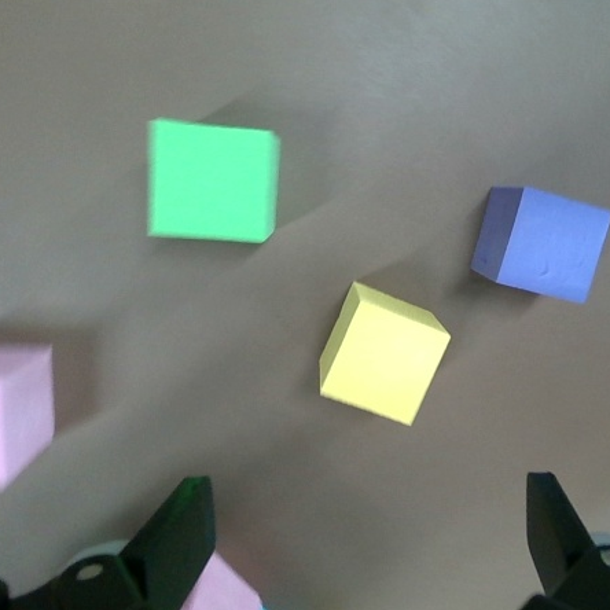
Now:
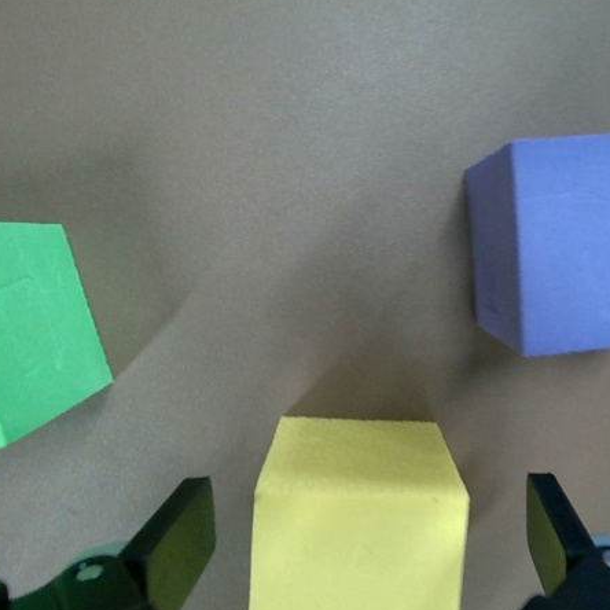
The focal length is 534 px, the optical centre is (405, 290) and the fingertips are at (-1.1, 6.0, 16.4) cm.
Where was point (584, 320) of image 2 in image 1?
[526, 276]
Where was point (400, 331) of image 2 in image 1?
[428, 259]
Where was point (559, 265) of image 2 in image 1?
[524, 248]
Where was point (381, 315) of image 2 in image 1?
[422, 248]
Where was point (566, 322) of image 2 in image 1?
[519, 273]
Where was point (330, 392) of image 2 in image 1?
[383, 276]
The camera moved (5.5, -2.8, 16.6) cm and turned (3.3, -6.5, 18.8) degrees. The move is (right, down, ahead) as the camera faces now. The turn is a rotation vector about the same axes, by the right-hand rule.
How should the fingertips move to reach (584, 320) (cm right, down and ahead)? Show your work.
Match in image 1: (526, 276)
Lens distortion: small
Corrected for the turn = (526, 276) rotated by (-3.3, 6.5, -18.8) degrees = (584, 257)
Shift in y = 257 - 320 = -63 px
Pixels from centre = 257 - 290 = -33 px
Depth = (focal length * move down - pixels from centre * move ahead) / shift = (534 * (-2.8) - (-33) * 16.6) / (-63) = (-1495.2 - (-547.8)) / (-63) = -947.4 / (-63) = 15.0 cm
Right of the camera = (x - centre x) * depth / focal length = (584 - 405) * 15.0 / 534 = 5.0 cm
Down from the camera = (y - centre y) * depth / focal length = (320 - 290) * 15.0 / 534 = 0.8 cm
From the fingertips = (right, down, depth) - fingertips = (5.0, 0.8, 15.0) - (-1.1, 6.0, 16.4) = (6.1, -5.2, -1.4) cm
Between the fingers? no
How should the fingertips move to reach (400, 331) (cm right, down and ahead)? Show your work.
Match in image 1: (428, 259)
Lens distortion: small
Corrected for the turn = (428, 259) rotated by (-3.3, 6.5, -18.8) degrees = (482, 273)
Shift in x = 482 - 400 = 82 px
Pixels from centre = 482 - 405 = 77 px
Depth = (focal length * move right - pixels from centre * move ahead) / shift = (534 * 5.5 - 77 * 16.6) / 82 = (2937 - 1278.2) / 82 = 1658.8 / 82 = 20.2 cm
Right of the camera = (x - centre x) * depth / focal length = (400 - 405) * 20.2 / 534 = -0.2 cm
Down from the camera = (y - centre y) * depth / focal length = (331 - 290) * 20.2 / 534 = 1.6 cm
From the fingertips = (right, down, depth) - fingertips = (-0.2, 1.6, 20.2) - (-1.1, 6.0, 16.4) = (0.9, -4.4, 3.8) cm
Between the fingers? no
